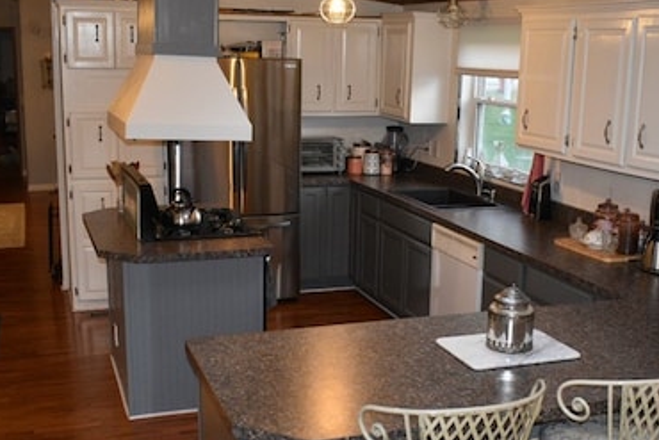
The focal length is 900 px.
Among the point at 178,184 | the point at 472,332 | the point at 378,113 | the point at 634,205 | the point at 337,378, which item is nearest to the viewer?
the point at 337,378

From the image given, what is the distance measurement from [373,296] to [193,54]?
2693 millimetres

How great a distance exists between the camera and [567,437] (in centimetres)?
258

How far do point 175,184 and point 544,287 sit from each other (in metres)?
2.54

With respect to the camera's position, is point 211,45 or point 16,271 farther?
point 16,271

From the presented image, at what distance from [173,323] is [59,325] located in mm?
1965

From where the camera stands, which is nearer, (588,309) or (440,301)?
(588,309)

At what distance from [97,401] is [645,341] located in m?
3.00

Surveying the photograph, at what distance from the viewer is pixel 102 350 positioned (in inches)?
226

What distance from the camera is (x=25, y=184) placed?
1222 cm

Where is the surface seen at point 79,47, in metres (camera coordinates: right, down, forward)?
(-1.73, -1.19, 6.37)

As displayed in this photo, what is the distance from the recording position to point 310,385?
2.61 meters

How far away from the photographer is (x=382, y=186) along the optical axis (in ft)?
22.2

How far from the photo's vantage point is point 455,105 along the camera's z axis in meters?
6.74

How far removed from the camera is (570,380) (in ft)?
8.60

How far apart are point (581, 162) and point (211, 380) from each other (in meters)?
2.70

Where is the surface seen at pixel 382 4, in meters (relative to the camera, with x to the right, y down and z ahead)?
(0.44, -1.77, 7.53)

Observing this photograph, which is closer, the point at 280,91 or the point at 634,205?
the point at 634,205

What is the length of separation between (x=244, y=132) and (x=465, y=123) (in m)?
2.56

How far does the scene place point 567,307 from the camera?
3.52m

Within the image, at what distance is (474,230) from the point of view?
16.7 feet

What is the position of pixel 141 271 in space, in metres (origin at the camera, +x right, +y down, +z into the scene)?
(-0.93, 0.26, 4.50)

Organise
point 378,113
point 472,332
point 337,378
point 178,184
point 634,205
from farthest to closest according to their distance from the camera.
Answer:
1. point 378,113
2. point 178,184
3. point 634,205
4. point 472,332
5. point 337,378
